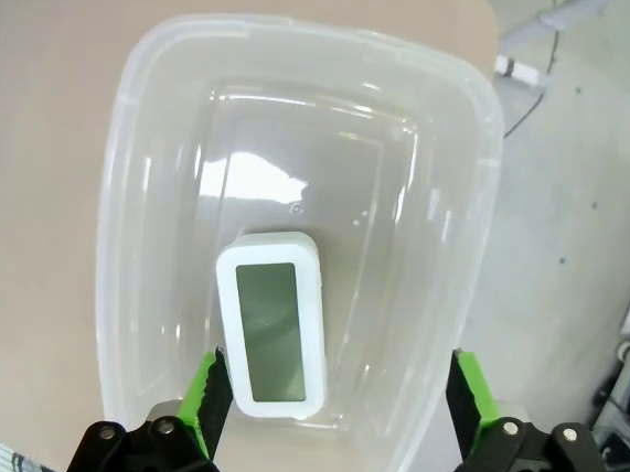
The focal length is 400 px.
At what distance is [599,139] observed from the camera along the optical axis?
43.95 inches

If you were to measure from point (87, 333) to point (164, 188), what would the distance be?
0.180 metres

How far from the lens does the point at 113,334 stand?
21.8cm

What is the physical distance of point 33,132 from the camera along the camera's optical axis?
11.33 inches

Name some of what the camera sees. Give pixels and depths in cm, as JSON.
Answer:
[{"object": "unwrapped clock", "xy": [269, 323], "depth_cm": 25.7}]

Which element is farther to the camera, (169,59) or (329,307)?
(329,307)

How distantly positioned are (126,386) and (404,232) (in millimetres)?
233

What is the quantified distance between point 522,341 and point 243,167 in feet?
4.265

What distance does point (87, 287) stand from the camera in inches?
12.44

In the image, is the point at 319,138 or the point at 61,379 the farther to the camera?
the point at 61,379

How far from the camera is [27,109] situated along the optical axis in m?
0.283

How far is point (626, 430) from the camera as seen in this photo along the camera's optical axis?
1.119m

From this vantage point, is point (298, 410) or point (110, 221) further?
point (298, 410)

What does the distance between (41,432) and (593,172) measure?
1.572m

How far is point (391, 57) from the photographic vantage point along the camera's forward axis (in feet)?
0.627

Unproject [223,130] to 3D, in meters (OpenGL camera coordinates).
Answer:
(-0.069, 0.079, -0.289)

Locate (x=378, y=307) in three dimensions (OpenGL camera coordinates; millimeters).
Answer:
(52, -57, -317)

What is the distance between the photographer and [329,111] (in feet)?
0.939
